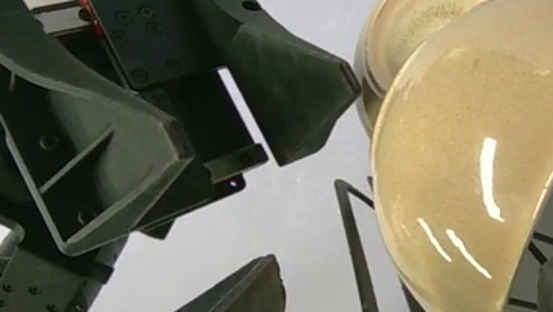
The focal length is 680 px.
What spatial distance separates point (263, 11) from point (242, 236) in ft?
1.976

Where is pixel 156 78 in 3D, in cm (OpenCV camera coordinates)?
(-4.6, -3.1, 28.6)

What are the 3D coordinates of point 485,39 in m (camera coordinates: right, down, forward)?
(0.050, -0.028, 0.157)

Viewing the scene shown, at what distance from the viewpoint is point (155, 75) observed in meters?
0.287

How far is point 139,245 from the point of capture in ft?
2.784

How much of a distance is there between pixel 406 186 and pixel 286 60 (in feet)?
0.327

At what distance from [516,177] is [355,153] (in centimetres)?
73.3

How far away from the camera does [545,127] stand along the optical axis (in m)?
0.133

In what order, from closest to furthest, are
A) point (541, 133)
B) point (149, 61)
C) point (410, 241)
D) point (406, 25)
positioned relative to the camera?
point (541, 133), point (410, 241), point (406, 25), point (149, 61)

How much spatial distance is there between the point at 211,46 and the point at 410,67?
0.443 feet

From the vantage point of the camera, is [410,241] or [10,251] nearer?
[410,241]

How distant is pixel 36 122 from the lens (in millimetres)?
252

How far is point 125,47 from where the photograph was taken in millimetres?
286

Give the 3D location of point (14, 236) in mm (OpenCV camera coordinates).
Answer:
(-131, 42, 377)

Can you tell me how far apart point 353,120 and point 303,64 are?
0.626 meters

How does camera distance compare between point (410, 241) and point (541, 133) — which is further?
point (410, 241)

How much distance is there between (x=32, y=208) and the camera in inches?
14.55

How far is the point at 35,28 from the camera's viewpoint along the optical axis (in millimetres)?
251

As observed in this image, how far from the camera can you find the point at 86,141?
0.779ft

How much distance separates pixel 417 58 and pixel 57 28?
0.161m

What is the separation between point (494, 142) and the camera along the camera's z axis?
0.142 metres

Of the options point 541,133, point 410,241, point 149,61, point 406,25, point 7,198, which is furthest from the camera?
point 7,198

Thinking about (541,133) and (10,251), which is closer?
(541,133)
